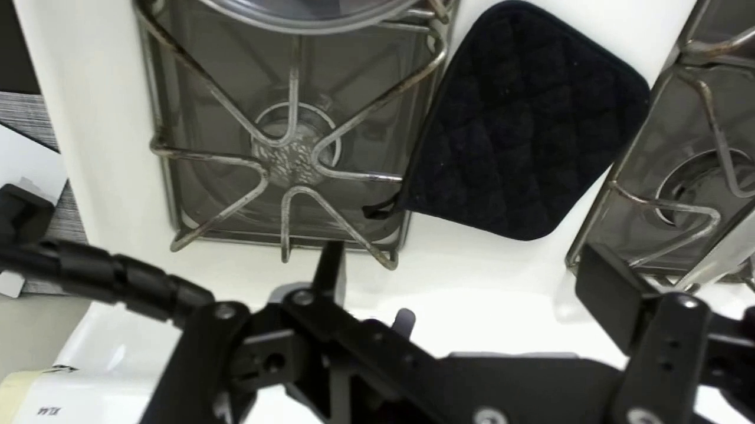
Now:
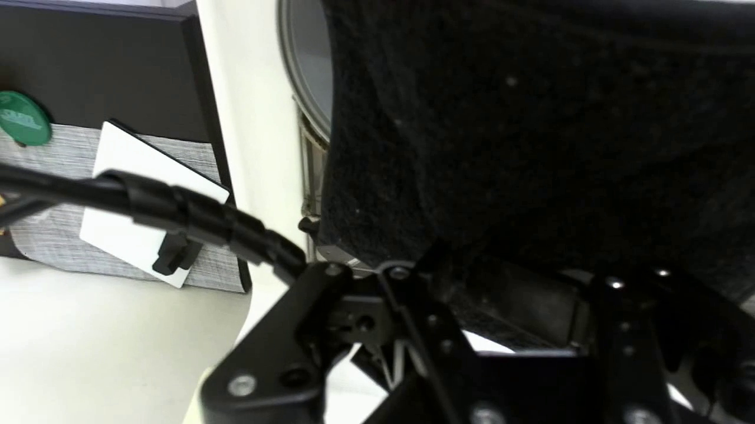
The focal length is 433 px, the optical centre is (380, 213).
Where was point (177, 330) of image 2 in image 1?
[11, 350]
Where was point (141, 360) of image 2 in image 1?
out of view
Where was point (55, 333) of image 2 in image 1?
out of view
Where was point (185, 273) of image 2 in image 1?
[23, 278]
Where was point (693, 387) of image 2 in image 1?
on the gripper
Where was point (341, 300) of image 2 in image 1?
on the gripper
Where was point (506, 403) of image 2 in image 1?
on the gripper
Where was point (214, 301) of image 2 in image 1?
[66, 310]
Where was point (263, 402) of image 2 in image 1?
on the gripper
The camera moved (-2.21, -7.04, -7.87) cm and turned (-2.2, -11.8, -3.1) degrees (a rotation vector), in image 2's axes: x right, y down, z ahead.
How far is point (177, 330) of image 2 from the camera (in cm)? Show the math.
Same point in image 1: (11, 350)
Lens distortion: small
With the camera's turn undone = (11, 350) rotated by (2.2, 11.8, 3.1) degrees = (141, 300)
Disparity in x = 141 - 177 = -36 px
Pixels from centre = 141 - 380 = -239 px
Depth = (focal length * move right - pixels from centre * move ahead) / disparity = (433 * (-2.21) - (-239) * (-7.87)) / (-36) = (-956.93 - 1880.93) / (-36) = -2837.86 / (-36) = 78.8 cm
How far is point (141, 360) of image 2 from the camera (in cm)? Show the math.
Same point in image 1: out of view, so can't triangulate
Depth by eye ≈ 74.6 cm
